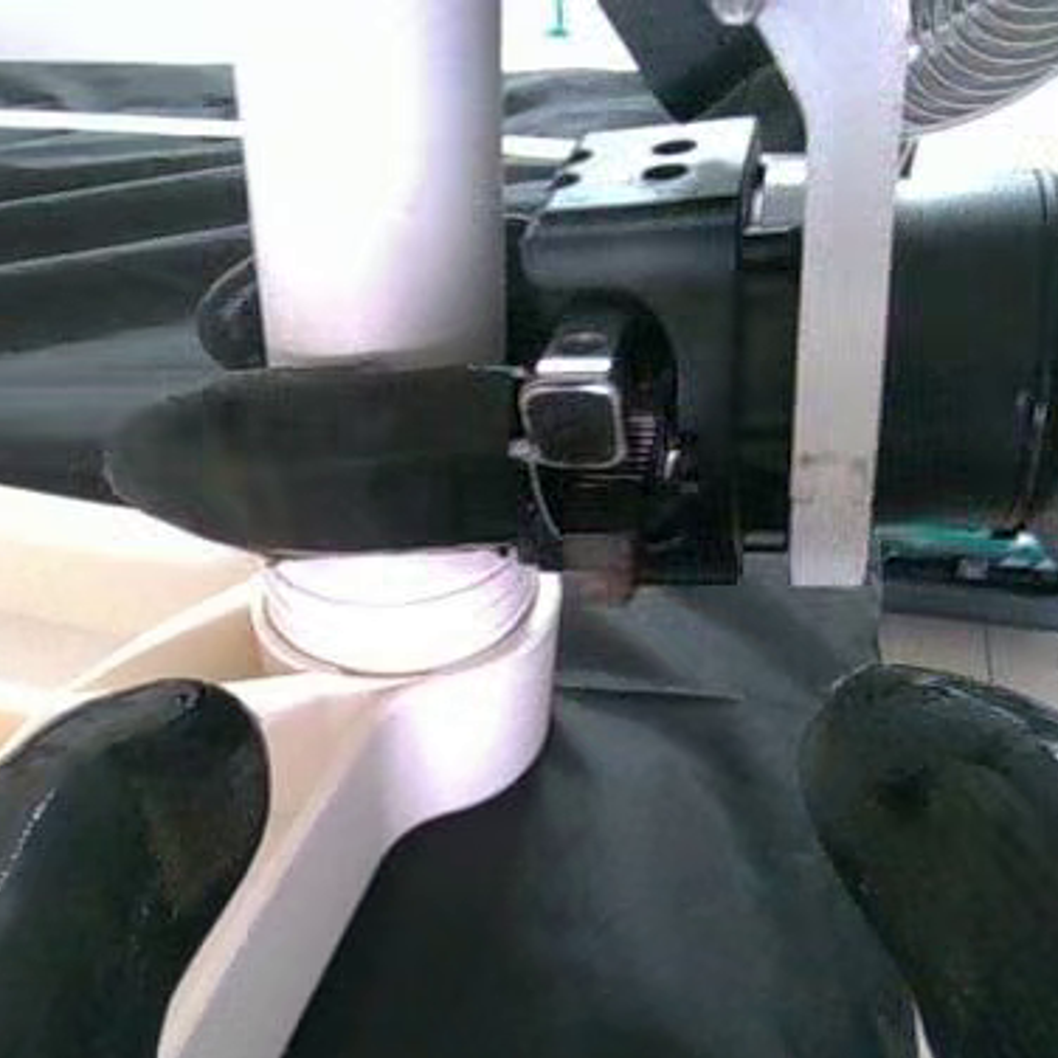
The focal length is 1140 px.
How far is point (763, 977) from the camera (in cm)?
20.4
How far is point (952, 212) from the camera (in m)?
0.133
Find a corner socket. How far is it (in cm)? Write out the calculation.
Position in the image: (398, 662)
Opposite edges: (254, 622), (529, 608)
Size in pixels = sqrt((529 - 254)**2 + (622 - 608)**2) = 275 px
Physical size ~ 5.3 cm
Distance = focal length * physical size / size in pixels = 1140 * 5.3 / 275 = 22.0 cm
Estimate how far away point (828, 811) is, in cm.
10.0
